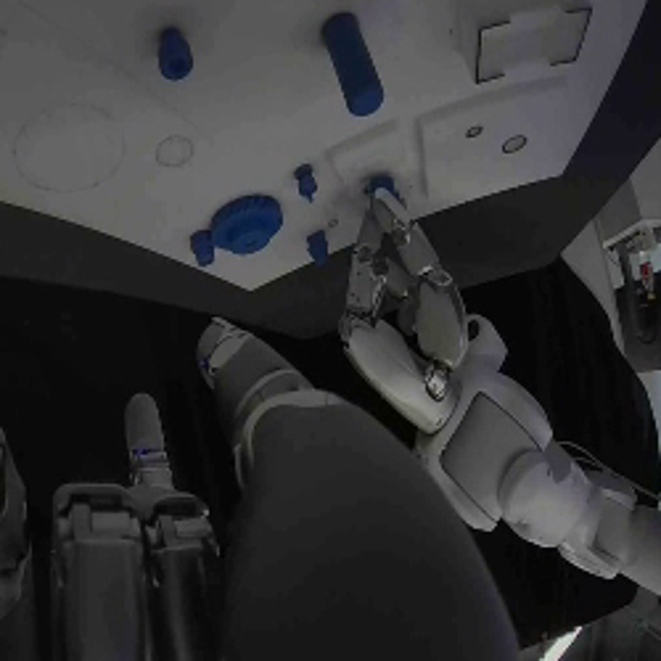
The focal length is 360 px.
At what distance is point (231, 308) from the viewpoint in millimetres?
521

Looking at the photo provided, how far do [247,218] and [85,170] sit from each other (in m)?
0.127

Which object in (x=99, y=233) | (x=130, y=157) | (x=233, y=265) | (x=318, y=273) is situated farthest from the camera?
(x=318, y=273)

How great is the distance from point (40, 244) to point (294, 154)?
195 mm

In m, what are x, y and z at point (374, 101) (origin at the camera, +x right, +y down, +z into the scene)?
(0.021, -0.077, 0.146)

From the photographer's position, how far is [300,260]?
0.429 meters

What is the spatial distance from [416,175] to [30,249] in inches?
12.58

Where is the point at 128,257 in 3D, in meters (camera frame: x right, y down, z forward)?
(-0.175, -0.061, 0.285)

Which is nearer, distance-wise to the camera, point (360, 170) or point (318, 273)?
point (360, 170)

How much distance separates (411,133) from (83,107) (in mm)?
214

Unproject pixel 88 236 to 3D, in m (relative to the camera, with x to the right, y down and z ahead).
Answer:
(-0.179, -0.069, 0.232)

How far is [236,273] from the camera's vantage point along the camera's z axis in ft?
1.328

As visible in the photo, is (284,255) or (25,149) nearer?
(25,149)

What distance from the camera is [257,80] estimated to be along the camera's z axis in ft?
0.539

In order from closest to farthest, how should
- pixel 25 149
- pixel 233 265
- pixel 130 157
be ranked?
pixel 25 149
pixel 130 157
pixel 233 265

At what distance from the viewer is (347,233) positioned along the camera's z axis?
399 mm

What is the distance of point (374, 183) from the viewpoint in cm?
30.0

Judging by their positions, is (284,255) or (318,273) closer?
(284,255)

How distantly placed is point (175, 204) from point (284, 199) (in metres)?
0.091

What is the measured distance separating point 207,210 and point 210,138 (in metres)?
0.090

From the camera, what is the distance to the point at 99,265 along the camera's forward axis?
27.6 centimetres

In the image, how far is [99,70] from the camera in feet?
0.430

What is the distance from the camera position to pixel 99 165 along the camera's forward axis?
180 millimetres
